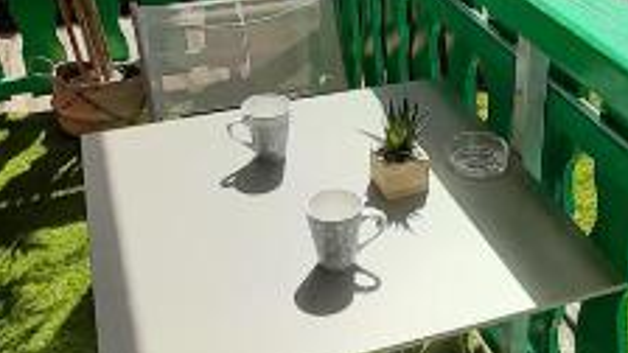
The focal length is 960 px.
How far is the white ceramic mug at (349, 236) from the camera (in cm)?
173.7
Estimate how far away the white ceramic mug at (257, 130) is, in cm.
208.0
